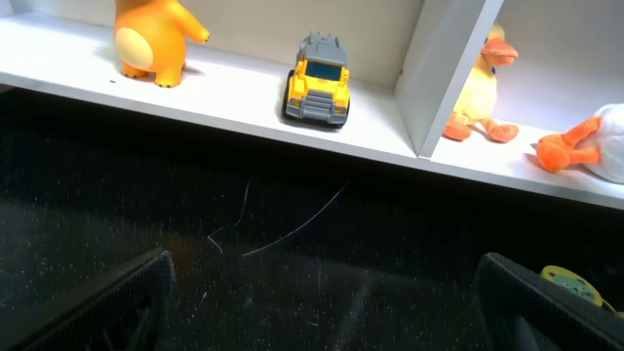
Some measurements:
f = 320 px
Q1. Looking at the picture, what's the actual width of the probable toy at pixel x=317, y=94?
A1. About 5.5 cm across.

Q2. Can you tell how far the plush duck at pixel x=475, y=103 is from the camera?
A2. Looks like 35.1 cm.

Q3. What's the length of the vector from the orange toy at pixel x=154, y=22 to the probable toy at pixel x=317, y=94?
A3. ~16.2 cm

